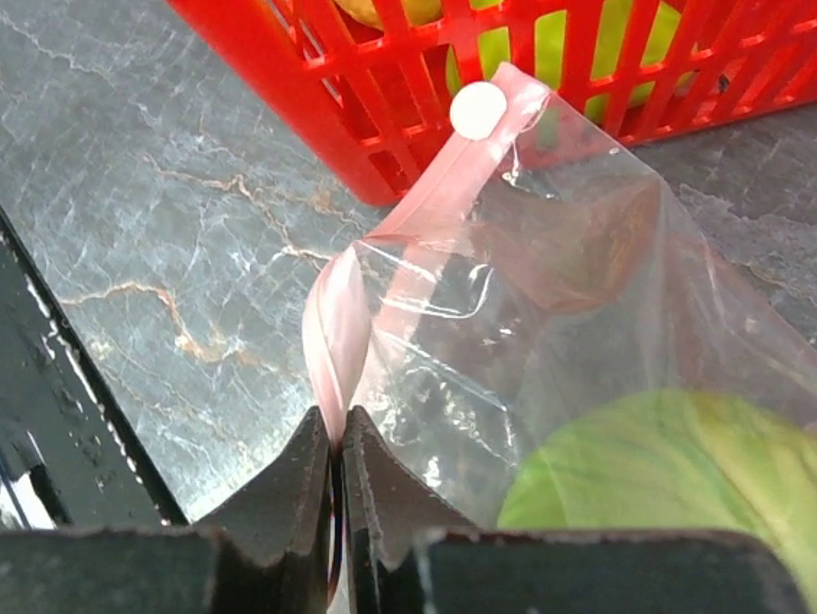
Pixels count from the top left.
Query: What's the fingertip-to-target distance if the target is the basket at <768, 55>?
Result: From the fingertips, the distance to the basket at <768, 55> comes to 17.7 cm.
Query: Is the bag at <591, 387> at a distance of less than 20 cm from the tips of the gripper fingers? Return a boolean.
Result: True
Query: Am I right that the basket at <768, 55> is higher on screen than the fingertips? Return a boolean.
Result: True.
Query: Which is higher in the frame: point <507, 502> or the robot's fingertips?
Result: In the frame, the robot's fingertips appear higher than point <507, 502>.
